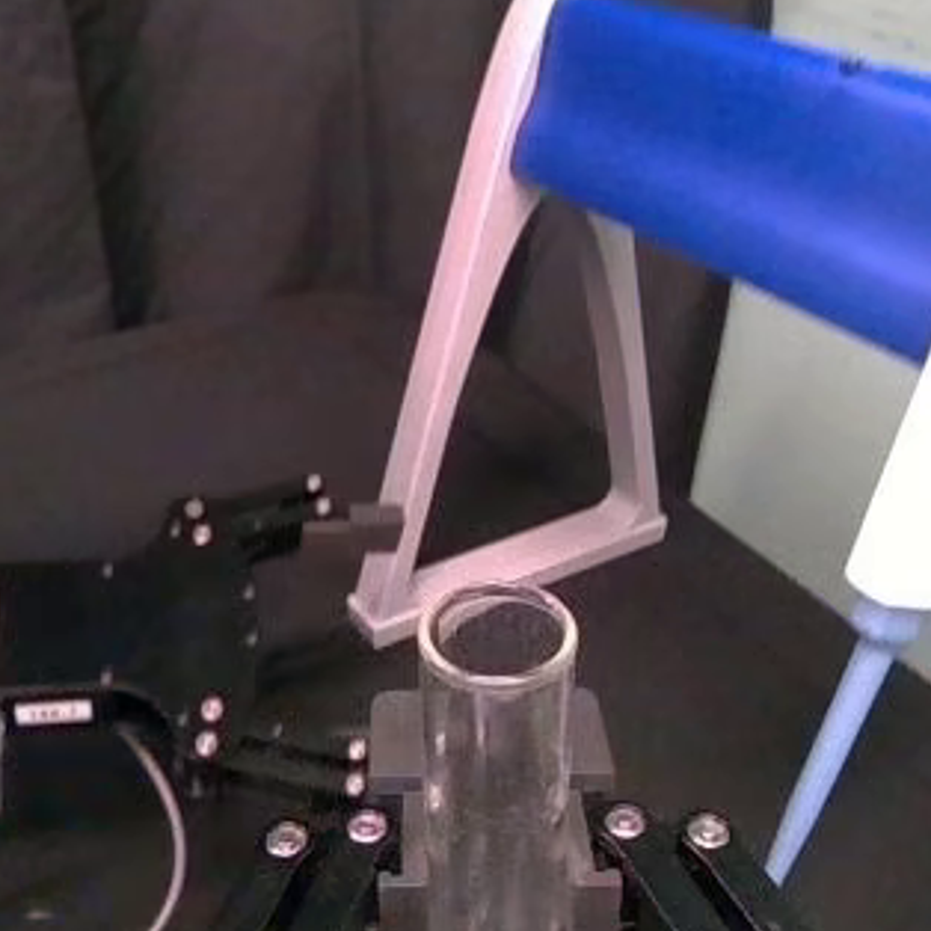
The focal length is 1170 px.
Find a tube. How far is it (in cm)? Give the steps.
Location: (493, 638)
Opposite edges: (425, 773), (567, 773)
Apparent size = 567 - 425 = 142 px
True size ~ 1.6 cm
Distance from the camera = focal length * true size / apparent size = 1170 * 1.6 / 142 = 13.2 cm
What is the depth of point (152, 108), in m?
0.757
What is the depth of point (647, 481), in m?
0.573
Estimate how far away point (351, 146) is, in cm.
81.3
